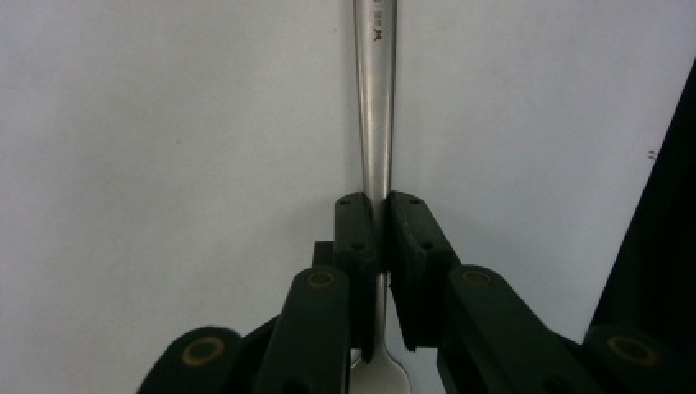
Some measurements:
Taking depth into account, what's the distance between the point at x=430, y=122 and the fork at x=375, y=99, in centimeters? Reply in plain English.
Somewhere around 2.3 cm.
What depth would a depth sensor at the camera report for the point at x=375, y=99, in centimeters? Reply in plain English.
Somewhere near 9.6 cm.
how far away is the fork at x=375, y=99 from the camera in this shot
Use centimeters. Reply in plain English.
Close to 9.6 cm.
What distance separates the point at x=430, y=122 from the camera, in centimeters? Reply in plain English.
About 11.0 cm from the camera.
The point at x=375, y=99 is how far from the point at x=77, y=40, in centimeters? Reply in plain English.
Around 8.9 cm.
From where this photo was taken, how far away is the point at x=77, y=40, in centimeters? Reply in plain English.
10.4 cm from the camera.
distance camera the point at x=619, y=279
Use centimeters. Reply in plain English.
Estimated at 11.5 cm.
